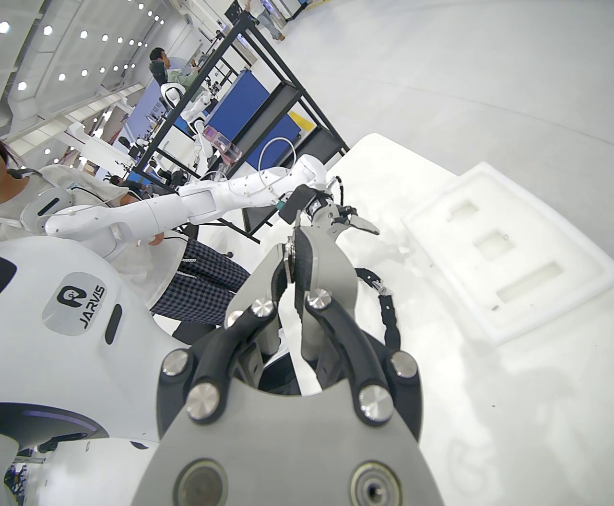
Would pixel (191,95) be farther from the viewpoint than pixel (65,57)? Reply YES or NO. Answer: NO
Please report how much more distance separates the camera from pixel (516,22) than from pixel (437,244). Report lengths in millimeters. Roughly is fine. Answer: 972
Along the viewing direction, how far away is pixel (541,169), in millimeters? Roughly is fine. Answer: 972
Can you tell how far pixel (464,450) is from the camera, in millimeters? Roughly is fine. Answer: 323
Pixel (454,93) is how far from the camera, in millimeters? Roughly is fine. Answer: 1518
